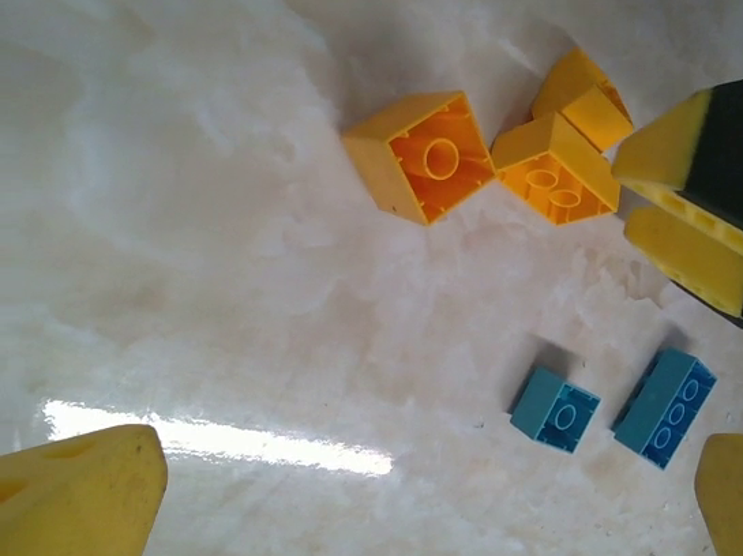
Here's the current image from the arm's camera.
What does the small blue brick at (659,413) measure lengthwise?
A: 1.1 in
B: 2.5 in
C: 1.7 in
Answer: B: 2.5 in
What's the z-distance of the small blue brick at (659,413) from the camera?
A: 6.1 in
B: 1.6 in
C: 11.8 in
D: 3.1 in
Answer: C: 11.8 in
